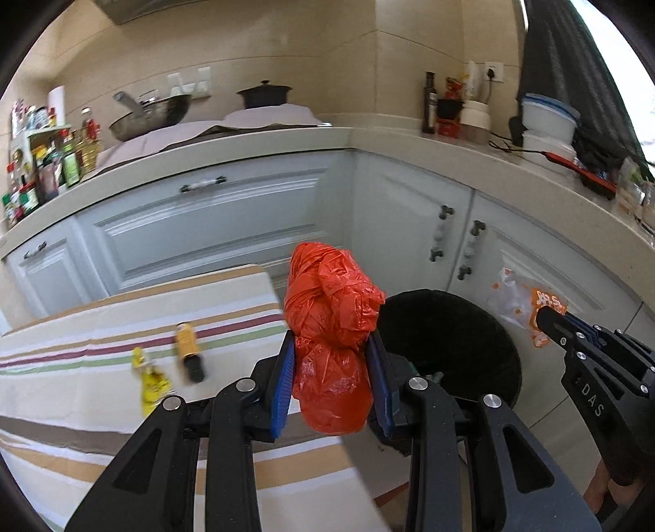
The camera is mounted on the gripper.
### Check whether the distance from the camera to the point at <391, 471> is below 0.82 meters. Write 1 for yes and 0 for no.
1

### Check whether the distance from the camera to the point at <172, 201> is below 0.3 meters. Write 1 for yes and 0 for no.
0

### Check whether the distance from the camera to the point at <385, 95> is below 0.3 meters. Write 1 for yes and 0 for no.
0

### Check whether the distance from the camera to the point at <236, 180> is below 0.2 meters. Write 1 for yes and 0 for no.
0

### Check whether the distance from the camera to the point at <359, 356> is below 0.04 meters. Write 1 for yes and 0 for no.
0

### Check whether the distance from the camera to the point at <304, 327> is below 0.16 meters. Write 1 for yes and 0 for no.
1

